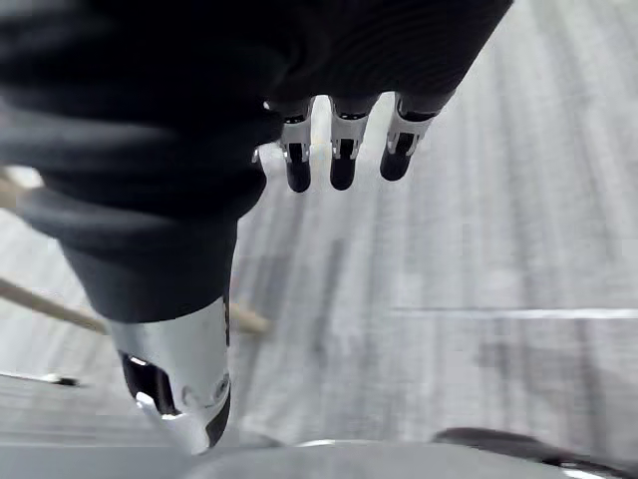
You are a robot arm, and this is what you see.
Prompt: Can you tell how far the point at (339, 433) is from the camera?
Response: ~39.6 cm

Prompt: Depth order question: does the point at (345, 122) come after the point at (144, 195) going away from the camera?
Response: yes

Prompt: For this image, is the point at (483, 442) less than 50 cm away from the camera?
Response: yes

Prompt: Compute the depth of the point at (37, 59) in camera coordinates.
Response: ~3.4 cm

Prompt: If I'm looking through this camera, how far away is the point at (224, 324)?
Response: ~6.1 cm

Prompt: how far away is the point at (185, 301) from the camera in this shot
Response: ~5.1 cm

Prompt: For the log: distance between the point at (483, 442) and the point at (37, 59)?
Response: ~39.5 cm

